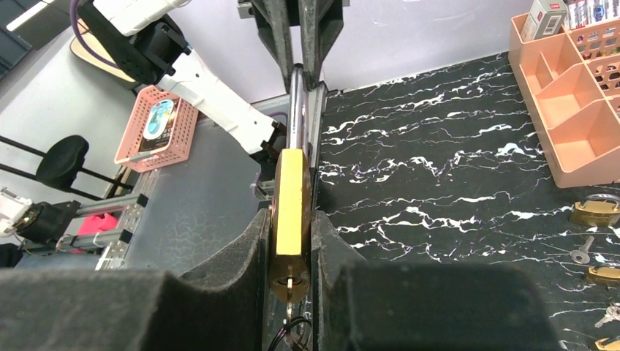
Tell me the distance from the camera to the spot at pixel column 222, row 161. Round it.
The spot at pixel column 222, row 161 sits about 84 centimeters away.

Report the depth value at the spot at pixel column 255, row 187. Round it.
Maybe 73 centimeters.

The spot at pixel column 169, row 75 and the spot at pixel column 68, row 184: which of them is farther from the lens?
The spot at pixel column 68, row 184 is farther.

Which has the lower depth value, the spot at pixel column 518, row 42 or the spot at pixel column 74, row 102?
Going with the spot at pixel column 518, row 42.

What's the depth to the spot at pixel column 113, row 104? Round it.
The camera is 246 centimeters from the spot at pixel column 113, row 104.

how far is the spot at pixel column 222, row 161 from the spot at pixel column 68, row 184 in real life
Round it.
Looks like 132 centimeters.

